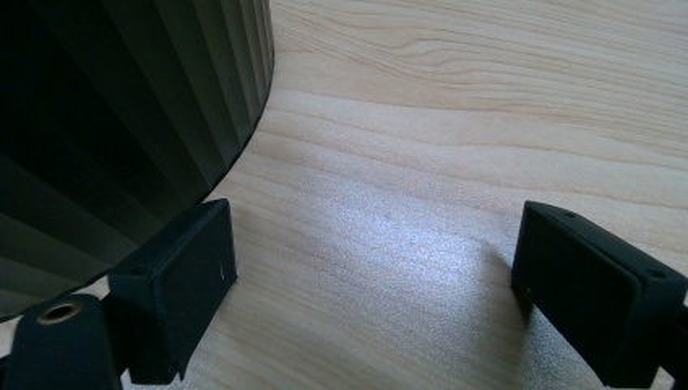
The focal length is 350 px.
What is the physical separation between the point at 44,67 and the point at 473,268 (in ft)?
0.344

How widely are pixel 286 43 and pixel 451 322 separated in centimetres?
12.3

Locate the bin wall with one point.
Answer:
(122, 122)

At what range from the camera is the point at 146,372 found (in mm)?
61

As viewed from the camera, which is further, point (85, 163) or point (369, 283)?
point (369, 283)

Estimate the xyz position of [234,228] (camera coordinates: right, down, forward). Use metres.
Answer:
(-0.034, 0.010, 0.109)

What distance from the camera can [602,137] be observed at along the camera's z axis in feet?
0.409

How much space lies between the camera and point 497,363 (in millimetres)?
90

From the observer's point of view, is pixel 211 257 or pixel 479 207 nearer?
pixel 211 257

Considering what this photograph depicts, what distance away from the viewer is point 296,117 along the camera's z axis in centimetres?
12.8

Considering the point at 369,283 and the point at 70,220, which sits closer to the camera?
the point at 70,220

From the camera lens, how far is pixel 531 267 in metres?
0.081

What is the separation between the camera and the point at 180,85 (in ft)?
0.263

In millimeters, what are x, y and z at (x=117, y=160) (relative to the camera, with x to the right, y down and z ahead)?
(-48, -7, 75)

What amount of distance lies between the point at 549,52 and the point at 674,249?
0.086 m

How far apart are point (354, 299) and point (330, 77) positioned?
86 millimetres

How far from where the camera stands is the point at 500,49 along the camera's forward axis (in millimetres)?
146

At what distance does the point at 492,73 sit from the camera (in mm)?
139
